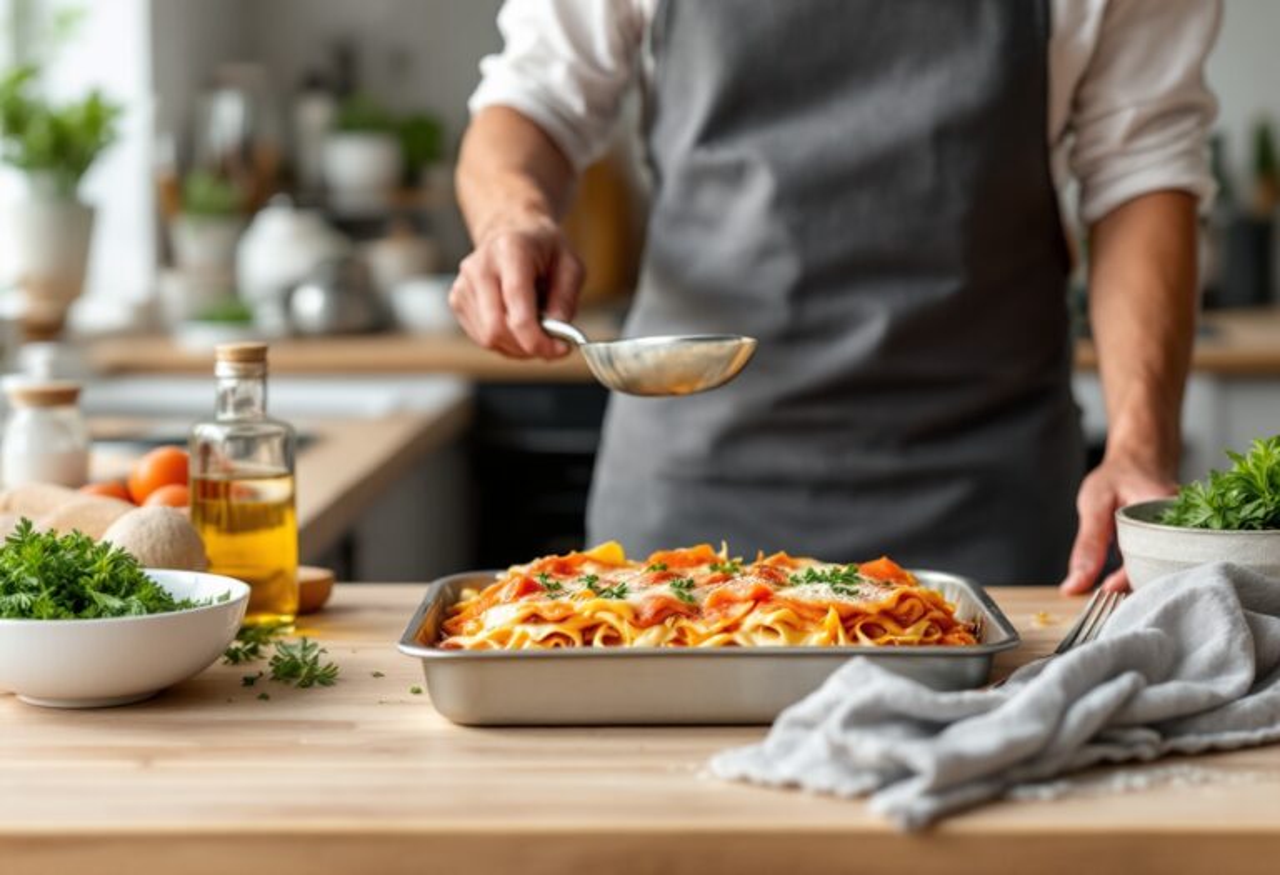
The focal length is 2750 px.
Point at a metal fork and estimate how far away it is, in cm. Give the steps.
Position in the image: (1082, 627)
Edges: (992, 689), (1127, 594)
Apparent size = sqrt((1127 - 992)**2 + (689 - 594)**2) = 165 px
Actual size ~ 10.4 cm
Depth = focal length * actual size / apparent size = 2750 * 10.4 / 165 = 173.3 cm
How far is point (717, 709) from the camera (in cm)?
156.3
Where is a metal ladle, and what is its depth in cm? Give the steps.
Position in the image: (659, 360)
Edges: (542, 329), (744, 365)
Apparent size = sqrt((744 - 542)**2 + (365 - 329)**2) = 205 px
Actual size ~ 13.8 cm
Depth = focal length * actual size / apparent size = 2750 * 13.8 / 205 = 185.1 cm
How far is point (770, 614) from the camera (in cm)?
159.5
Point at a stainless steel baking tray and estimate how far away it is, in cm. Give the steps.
Position in the image: (675, 672)
Edges: (430, 682), (1015, 642)
Apparent size = sqrt((1015 - 430)**2 + (682 - 642)**2) = 586 px
Actual size ~ 33.2 cm
Depth = focal length * actual size / apparent size = 2750 * 33.2 / 586 = 155.8 cm
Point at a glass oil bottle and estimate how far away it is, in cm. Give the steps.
Position in the image: (247, 487)
Edges: (230, 344), (264, 624)
Apparent size = sqrt((264 - 230)**2 + (624 - 344)**2) = 282 px
Actual size ~ 18.9 cm
Depth = focal length * actual size / apparent size = 2750 * 18.9 / 282 = 184.3 cm
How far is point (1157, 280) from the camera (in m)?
2.237
